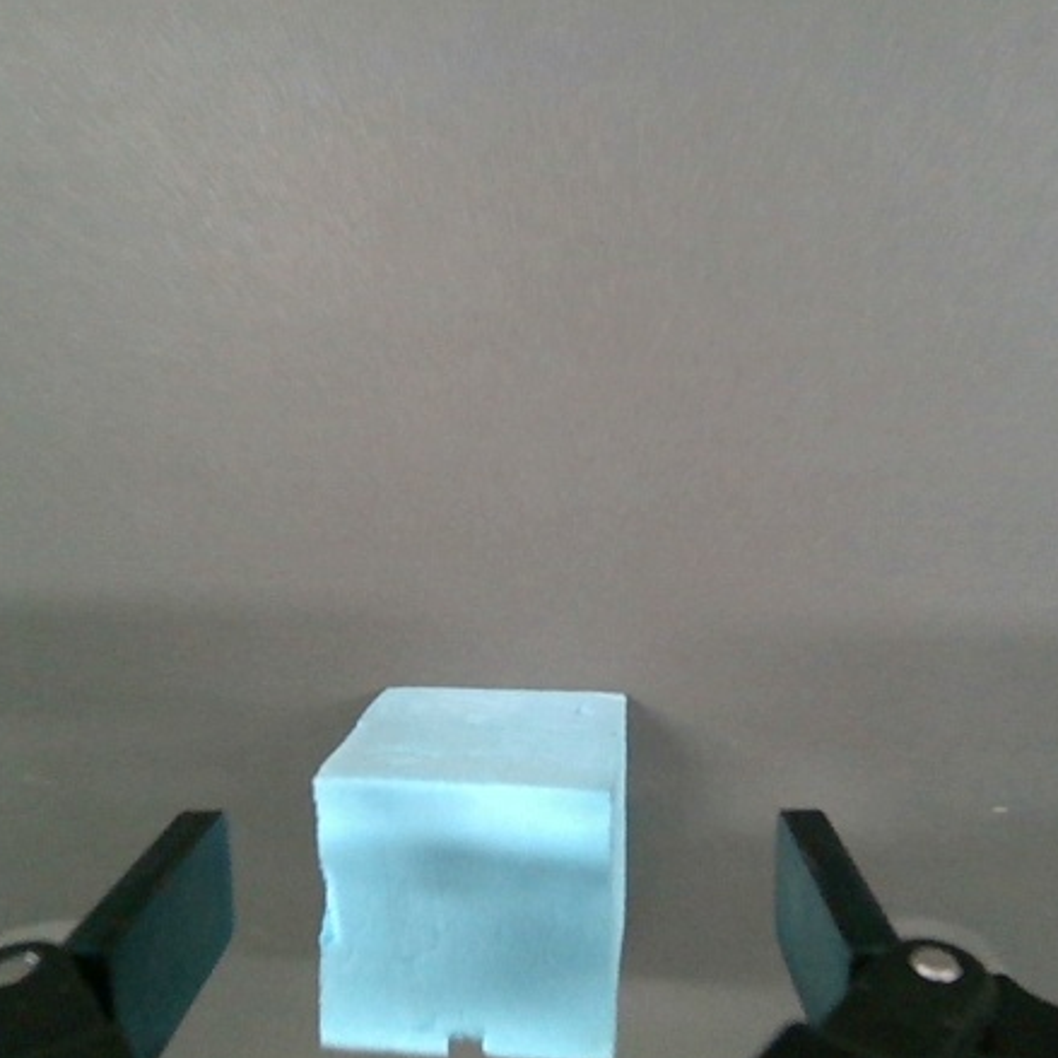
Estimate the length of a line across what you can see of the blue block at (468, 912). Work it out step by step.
True size ~ 7.8 cm
Opposite edges: (467, 1040), (472, 691)
Size in the image = sqrt((472 - 467)**2 + (1040 - 691)**2) = 349 px
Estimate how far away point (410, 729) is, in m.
0.210
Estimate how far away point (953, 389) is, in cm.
22.4
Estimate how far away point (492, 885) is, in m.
0.178
